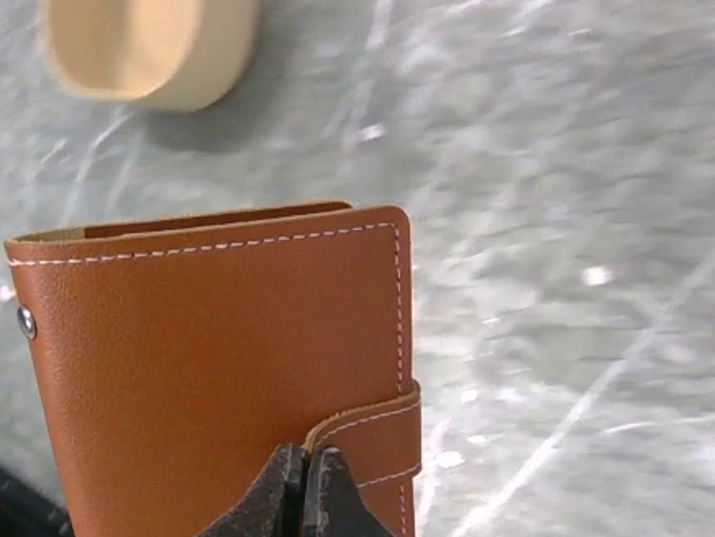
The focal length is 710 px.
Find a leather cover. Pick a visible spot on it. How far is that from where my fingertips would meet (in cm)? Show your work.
Where the fingertips would meet: at (313, 464), depth: about 14.9 cm
Leather cover: at (218, 344), depth: about 13.8 cm
Ahead = object depth - fingertip depth = 13.8 - 14.9 = -1.1 cm
Right of the fingertips: about -1.8 cm
Down from the fingertips: about -2.5 cm
Total distance = sqrt(ahead^2 + right^2 + down^2) = sqrt((-1.1)^2 + (-1.8)^2 + (-2.5)^2) = 3.3 cm
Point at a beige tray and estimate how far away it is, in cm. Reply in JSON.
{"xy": [146, 41], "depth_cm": 36.0}
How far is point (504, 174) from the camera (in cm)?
27.6
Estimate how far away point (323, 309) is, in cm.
14.1
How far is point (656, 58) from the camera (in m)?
0.24
